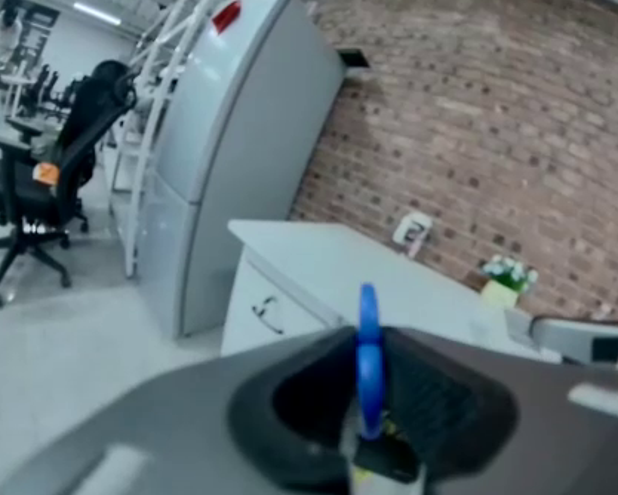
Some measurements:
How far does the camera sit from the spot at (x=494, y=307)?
590 millimeters
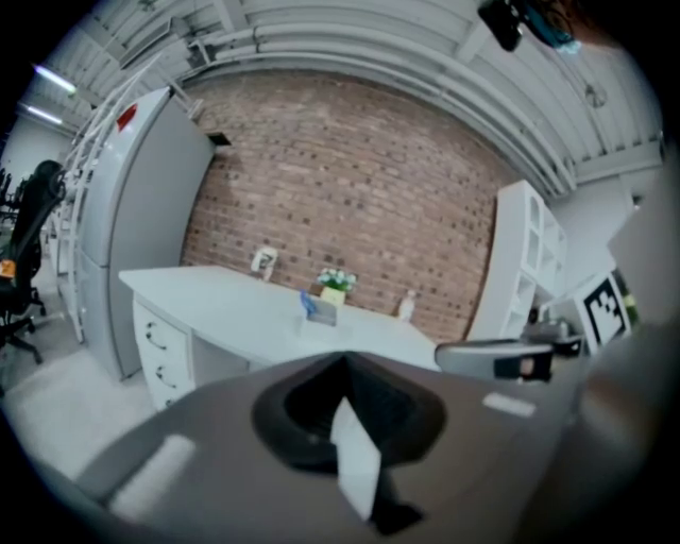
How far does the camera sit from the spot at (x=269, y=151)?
819 millimeters
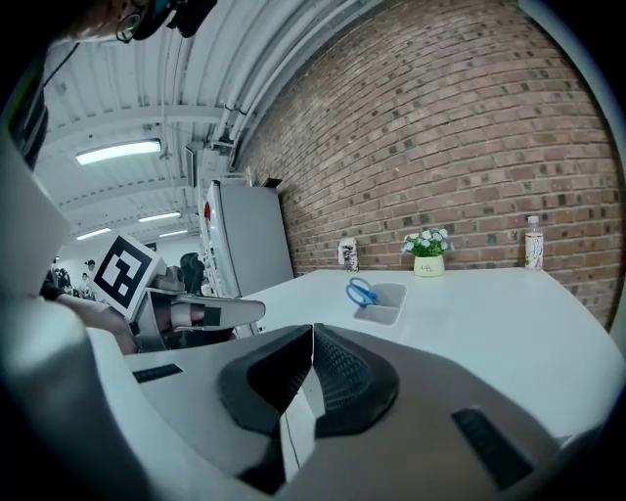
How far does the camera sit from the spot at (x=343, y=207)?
844 millimeters
